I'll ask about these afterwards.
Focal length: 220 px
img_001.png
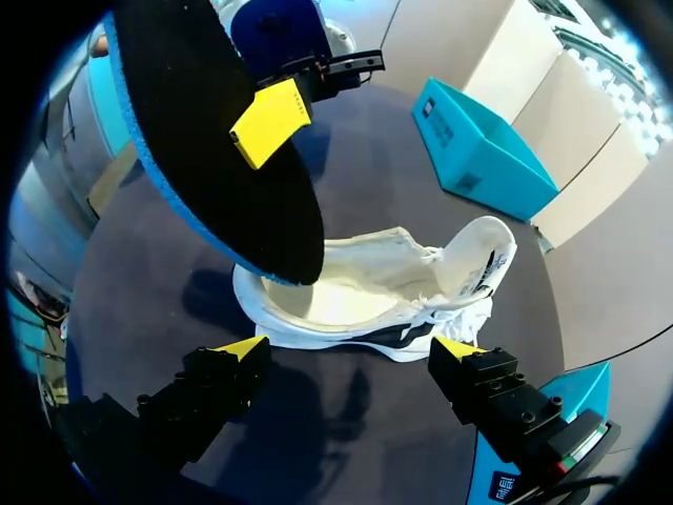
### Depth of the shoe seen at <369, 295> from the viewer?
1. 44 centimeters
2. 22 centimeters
2.

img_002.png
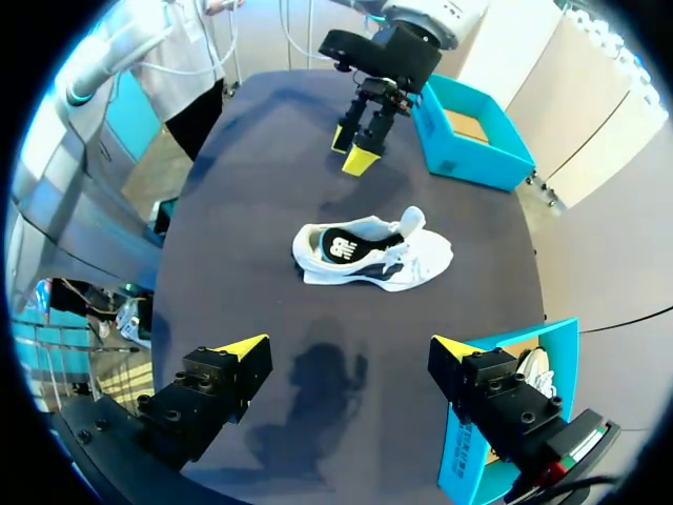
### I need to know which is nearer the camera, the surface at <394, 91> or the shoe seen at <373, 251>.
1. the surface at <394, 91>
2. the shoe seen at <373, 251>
1.

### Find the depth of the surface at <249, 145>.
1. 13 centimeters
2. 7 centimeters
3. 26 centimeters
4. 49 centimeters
4.

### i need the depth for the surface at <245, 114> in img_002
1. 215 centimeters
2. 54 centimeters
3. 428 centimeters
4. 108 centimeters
2.

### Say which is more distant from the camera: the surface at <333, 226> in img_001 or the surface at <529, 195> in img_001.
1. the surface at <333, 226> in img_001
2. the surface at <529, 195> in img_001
2.

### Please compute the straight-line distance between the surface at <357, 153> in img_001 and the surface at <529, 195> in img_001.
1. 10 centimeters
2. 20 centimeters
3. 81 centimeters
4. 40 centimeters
4.

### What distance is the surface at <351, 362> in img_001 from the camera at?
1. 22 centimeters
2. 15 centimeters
1.

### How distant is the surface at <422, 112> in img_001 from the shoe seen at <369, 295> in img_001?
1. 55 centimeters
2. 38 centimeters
1.

